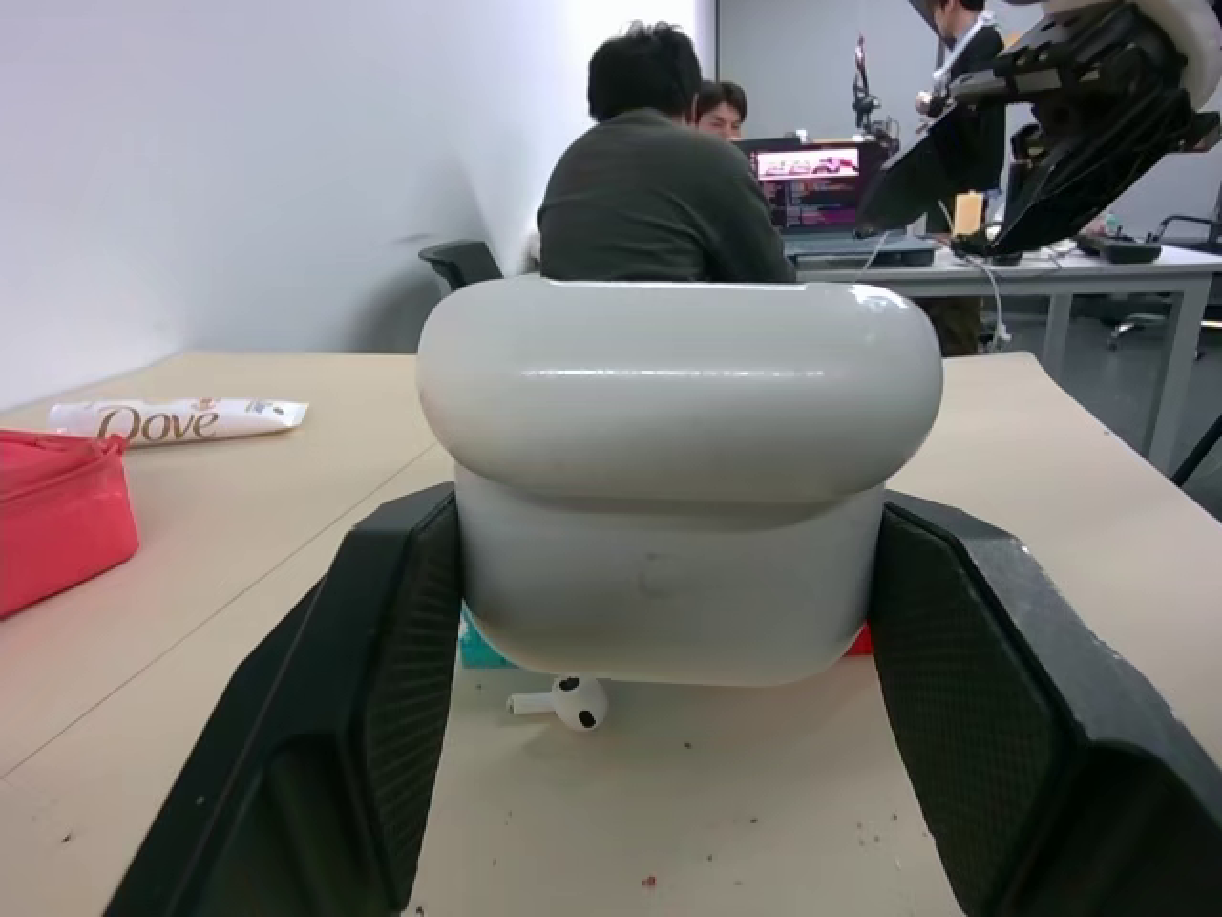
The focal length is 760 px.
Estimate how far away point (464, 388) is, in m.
0.08
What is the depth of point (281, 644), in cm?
6.6
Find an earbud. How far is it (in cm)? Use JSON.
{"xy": [575, 698], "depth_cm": 26.6}
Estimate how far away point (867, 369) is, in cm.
7.4
